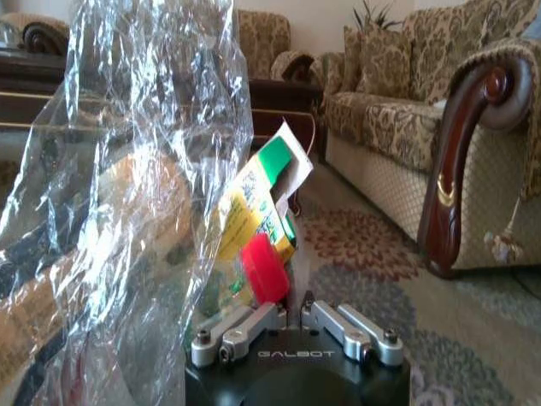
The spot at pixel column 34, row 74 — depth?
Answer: ~113.9 centimetres
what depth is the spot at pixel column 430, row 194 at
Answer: ~115.3 centimetres
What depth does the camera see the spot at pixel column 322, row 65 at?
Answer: ~224.6 centimetres
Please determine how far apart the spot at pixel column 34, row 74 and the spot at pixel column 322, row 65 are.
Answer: ~182.2 centimetres
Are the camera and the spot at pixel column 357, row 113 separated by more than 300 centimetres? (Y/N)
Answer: N
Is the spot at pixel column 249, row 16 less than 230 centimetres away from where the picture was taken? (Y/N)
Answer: N
